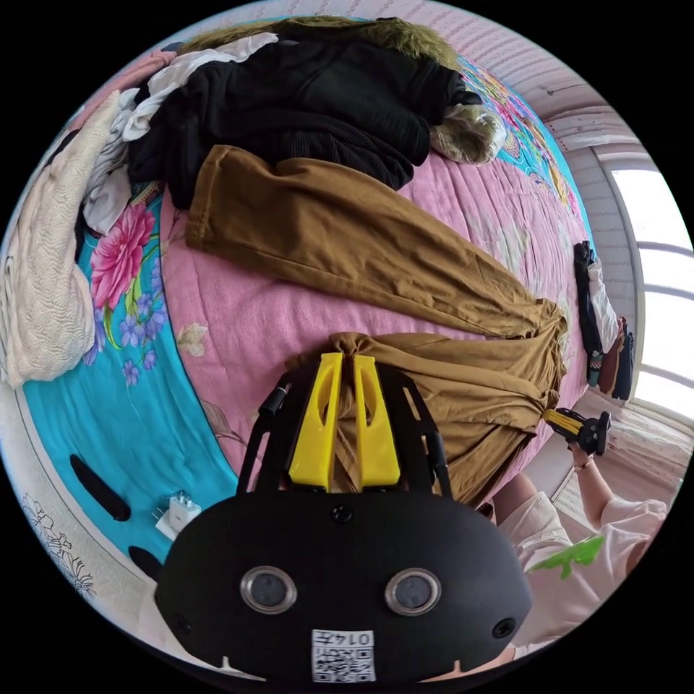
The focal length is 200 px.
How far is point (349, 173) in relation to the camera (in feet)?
0.41

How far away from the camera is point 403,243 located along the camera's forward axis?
18.7 cm

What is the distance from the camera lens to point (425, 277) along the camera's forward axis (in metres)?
0.21

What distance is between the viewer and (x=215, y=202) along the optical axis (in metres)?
0.12

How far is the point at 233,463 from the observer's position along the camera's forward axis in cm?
19.4

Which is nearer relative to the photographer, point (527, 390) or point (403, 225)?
point (403, 225)

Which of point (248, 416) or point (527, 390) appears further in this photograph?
point (527, 390)

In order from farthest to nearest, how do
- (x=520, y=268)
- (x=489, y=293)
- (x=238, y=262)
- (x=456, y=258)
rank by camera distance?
(x=520, y=268) → (x=489, y=293) → (x=456, y=258) → (x=238, y=262)

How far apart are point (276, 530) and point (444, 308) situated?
24.3 centimetres

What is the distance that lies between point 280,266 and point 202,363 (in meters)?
0.12

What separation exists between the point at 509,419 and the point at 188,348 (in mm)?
490

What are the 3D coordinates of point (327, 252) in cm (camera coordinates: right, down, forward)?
(-1.8, -8.6, 16.1)

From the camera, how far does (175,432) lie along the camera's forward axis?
0.17 meters

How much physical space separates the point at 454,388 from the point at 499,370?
0.380ft

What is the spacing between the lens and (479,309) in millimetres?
235

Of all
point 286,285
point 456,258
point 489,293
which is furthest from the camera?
point 489,293

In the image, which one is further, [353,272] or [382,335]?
[382,335]

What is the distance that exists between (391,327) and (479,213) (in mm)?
246

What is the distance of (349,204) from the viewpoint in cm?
13.6

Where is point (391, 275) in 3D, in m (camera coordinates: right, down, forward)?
(0.043, -0.078, 0.193)

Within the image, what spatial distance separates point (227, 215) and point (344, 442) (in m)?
0.25

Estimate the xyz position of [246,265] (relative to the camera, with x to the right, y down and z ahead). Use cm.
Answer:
(-8.8, -7.6, 15.2)

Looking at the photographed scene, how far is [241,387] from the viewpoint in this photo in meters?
0.18
